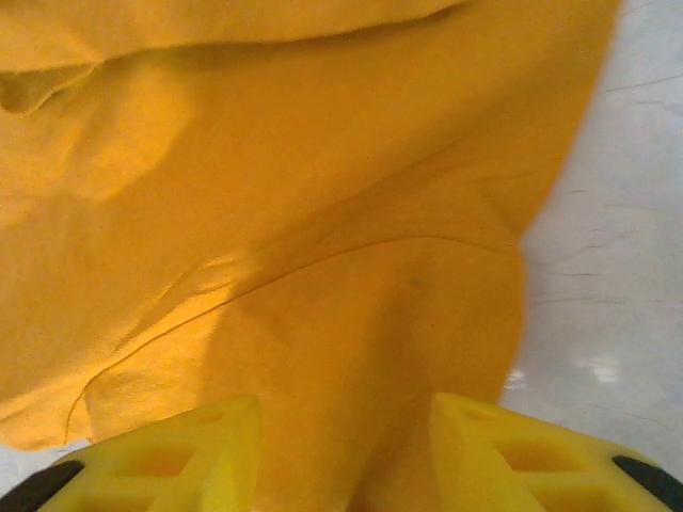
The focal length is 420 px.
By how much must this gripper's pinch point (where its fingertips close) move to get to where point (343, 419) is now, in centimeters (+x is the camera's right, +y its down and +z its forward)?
(0.1, 1.6, 3.9)

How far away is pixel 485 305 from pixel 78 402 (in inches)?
5.87

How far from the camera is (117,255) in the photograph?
0.483ft

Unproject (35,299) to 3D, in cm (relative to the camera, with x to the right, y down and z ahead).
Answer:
(-11.5, 1.6, 15.9)

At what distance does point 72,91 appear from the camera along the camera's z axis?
0.480ft

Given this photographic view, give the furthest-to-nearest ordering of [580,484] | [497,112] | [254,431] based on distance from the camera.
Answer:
[497,112] > [254,431] > [580,484]

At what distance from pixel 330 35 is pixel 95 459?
117mm

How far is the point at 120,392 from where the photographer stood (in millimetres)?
149

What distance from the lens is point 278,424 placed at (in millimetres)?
137

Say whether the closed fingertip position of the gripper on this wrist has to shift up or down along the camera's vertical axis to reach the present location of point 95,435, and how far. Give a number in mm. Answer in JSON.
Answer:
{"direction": "down", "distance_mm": 30}

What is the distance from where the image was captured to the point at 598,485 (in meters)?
0.06

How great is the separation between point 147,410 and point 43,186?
94 millimetres

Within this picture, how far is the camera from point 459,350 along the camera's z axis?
0.407 ft

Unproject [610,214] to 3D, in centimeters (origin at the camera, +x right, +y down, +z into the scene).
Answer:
(7.3, -1.1, 11.0)

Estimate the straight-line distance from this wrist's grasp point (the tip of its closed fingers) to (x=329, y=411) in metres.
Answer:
0.04

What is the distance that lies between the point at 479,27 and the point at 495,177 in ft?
0.13

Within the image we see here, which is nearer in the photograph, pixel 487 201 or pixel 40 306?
pixel 487 201

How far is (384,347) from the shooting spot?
0.417 feet

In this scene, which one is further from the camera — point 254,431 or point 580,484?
point 254,431

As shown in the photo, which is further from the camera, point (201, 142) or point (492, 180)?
point (201, 142)

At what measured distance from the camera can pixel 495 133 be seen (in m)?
0.11

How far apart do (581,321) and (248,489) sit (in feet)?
0.32

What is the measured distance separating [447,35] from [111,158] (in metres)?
0.12

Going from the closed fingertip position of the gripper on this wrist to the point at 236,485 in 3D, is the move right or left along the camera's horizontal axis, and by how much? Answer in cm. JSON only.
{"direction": "left", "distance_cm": 2.0}

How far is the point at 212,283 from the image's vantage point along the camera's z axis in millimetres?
138

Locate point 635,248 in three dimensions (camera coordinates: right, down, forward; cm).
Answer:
(7.9, -0.3, 11.0)

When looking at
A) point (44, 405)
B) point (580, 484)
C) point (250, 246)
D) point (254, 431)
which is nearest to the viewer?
point (580, 484)
